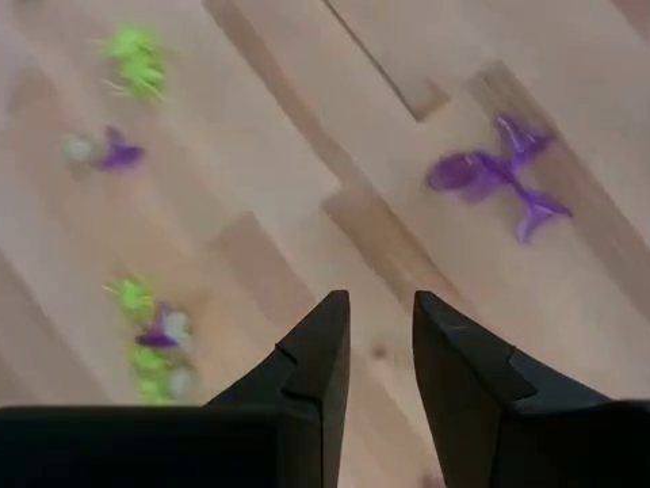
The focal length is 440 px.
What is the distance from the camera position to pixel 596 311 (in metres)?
0.182

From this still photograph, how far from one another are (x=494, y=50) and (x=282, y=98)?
9.5 centimetres

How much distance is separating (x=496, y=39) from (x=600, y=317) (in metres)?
0.126

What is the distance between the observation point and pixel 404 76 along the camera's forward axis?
189 mm

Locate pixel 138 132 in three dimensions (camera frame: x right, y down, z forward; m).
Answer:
(-0.093, -0.056, 0.224)

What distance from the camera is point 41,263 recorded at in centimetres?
25.0

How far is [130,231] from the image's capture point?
233 mm

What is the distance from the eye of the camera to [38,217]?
24.6cm

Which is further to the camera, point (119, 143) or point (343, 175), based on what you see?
point (119, 143)

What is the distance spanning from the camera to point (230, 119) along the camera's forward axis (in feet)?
0.692

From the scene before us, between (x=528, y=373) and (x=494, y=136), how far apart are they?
0.461 ft

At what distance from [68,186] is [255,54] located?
0.123 metres

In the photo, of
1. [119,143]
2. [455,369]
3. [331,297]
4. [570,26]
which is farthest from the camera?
[119,143]

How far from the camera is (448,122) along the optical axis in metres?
0.187

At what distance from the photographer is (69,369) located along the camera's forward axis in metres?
0.255

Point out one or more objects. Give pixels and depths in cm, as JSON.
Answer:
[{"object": "purple trinket", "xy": [500, 174], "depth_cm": 18.4}]

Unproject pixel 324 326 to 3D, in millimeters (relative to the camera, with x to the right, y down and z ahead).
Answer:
(0, 16, 84)

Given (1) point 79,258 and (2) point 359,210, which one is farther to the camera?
(1) point 79,258
